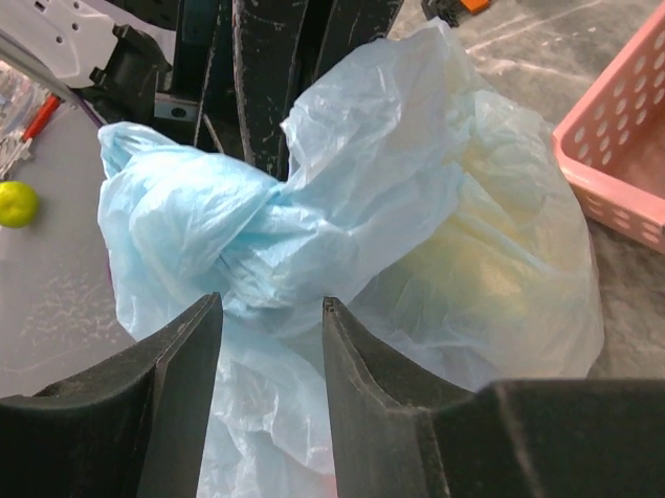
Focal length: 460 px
Question: Which direction, left or right, would you tug the plastic bag located at 477,295 to get it farther from the middle of the image?
Answer: right

Question: Taking min over x of the image's centre point and the plastic bag located at 477,295, which would be picked, the object or the centre?
Answer: the centre

Question: Swinging the camera to the left, is the basket located at 656,88 lost from view earlier or later than the middle of the current shot?
Answer: earlier

